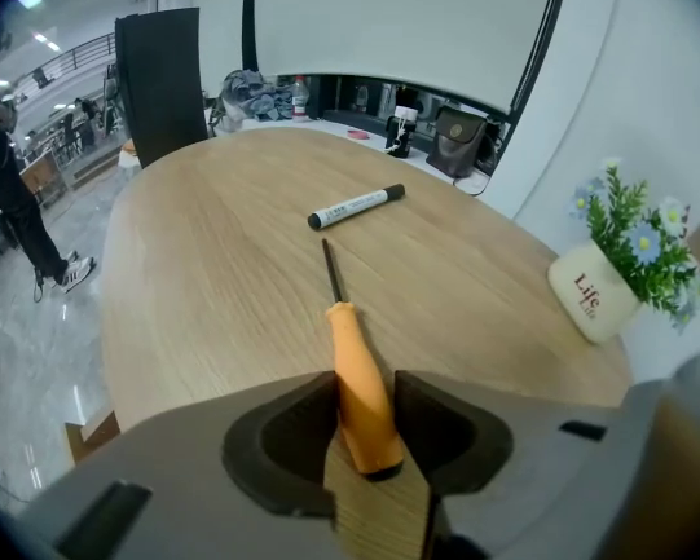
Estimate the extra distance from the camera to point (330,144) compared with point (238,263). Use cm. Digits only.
22.2
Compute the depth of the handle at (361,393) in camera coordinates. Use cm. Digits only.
9.7
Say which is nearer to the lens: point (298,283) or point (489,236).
point (298,283)
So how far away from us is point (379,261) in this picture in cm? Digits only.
17.1
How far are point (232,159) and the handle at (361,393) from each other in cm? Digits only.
41.1
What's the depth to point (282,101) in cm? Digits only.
81.3
